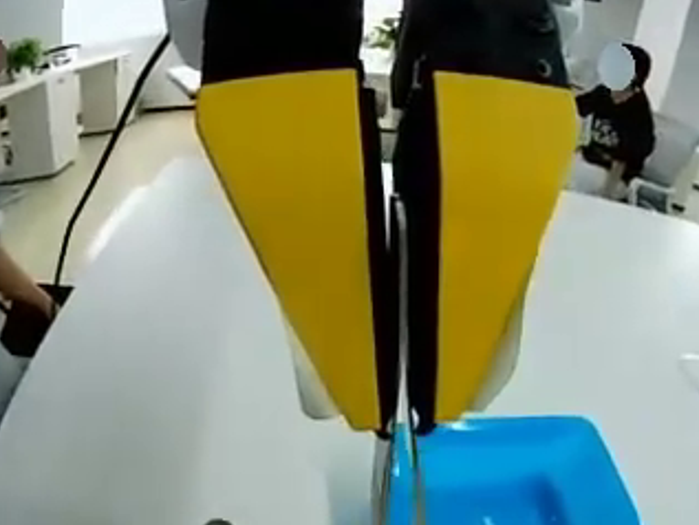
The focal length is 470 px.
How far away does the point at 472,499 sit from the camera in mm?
226

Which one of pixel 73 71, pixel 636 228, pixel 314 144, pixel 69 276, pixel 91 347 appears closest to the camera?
pixel 314 144

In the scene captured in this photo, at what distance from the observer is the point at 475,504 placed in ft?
0.736

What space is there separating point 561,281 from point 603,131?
1.827 metres

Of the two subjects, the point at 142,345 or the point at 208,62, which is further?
the point at 142,345

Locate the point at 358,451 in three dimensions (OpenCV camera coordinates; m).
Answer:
(0.004, 0.109, 0.256)

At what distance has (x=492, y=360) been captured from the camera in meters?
0.059

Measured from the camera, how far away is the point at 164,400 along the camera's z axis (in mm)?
278

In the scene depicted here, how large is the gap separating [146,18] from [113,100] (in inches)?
36.22

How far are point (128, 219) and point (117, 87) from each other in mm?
3723

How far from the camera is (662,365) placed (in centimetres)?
35.5

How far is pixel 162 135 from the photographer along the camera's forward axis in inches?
139.25

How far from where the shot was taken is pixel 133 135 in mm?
3586

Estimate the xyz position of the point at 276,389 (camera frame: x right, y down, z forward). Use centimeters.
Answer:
(-4.9, 8.1, 29.5)

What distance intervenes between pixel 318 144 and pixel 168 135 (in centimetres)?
392.5

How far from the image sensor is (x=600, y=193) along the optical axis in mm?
1887

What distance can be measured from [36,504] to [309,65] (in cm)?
27.2

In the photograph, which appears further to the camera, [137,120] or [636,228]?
[137,120]

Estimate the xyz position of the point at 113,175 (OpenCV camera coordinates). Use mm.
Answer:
(-1530, -639, 2753)

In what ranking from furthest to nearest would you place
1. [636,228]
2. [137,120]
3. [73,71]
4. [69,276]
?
[137,120] → [73,71] → [69,276] → [636,228]

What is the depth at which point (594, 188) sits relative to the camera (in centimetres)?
189.7

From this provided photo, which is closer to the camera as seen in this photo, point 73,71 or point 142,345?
point 142,345

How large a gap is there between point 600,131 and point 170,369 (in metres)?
2.177
